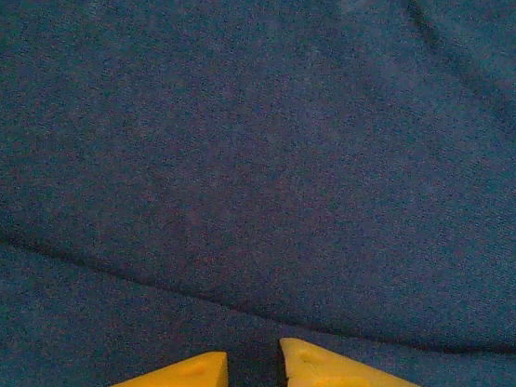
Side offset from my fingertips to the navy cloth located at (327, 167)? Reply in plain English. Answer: Roughly 21 mm right for the navy cloth located at (327, 167).
